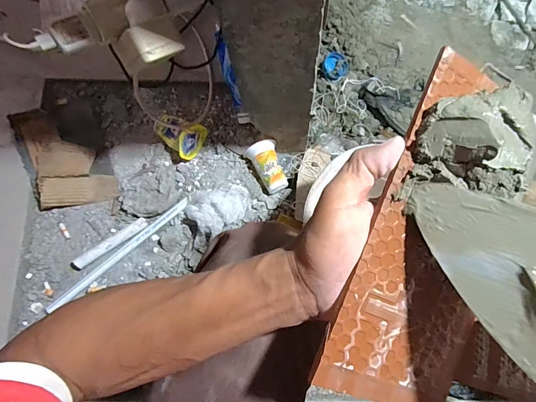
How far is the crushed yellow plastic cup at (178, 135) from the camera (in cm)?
68.7
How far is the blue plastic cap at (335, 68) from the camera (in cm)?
81.8
